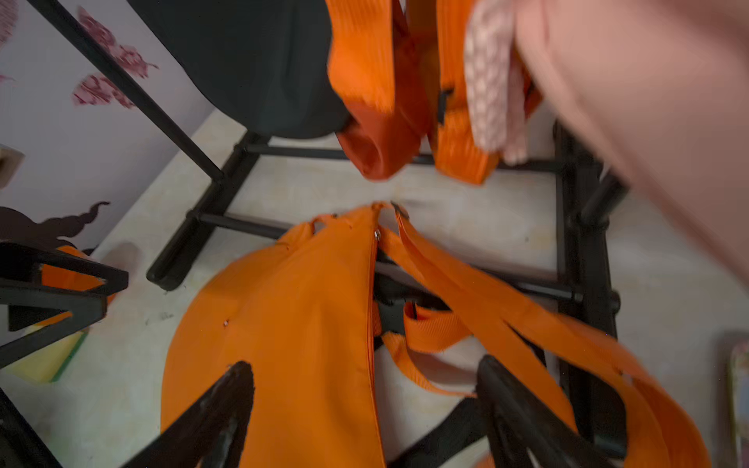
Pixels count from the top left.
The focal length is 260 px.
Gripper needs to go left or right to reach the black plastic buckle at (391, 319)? Right.
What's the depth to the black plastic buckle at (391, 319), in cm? 29.0 centimeters.
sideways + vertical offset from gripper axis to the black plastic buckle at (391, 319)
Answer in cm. 2.7 centimeters right, then 12.9 centimeters down.
